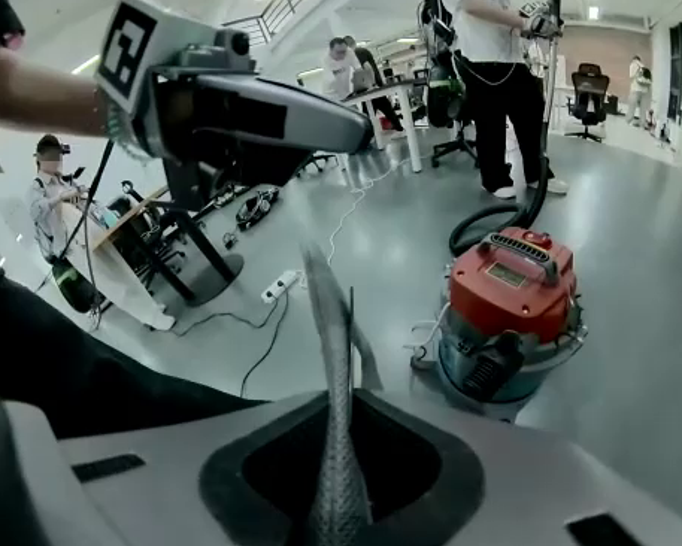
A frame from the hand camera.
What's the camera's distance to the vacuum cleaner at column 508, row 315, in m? From the viewpoint of this photo, the vacuum cleaner at column 508, row 315 is 0.291 m away.
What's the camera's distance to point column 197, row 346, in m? From the viewpoint of this photo, point column 197, row 346 is 1.133 m away.
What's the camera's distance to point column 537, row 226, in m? From the viewpoint of this photo, point column 537, row 226 is 0.946 m away.
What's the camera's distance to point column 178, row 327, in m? From the viewpoint of this photo, point column 178, row 327 is 1.347 m away.
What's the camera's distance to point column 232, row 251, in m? From the viewpoint of this photo, point column 232, row 251 is 1.940 m away.
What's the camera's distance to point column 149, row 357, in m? From the viewpoint of this photo, point column 149, row 357 is 1.215 m away.
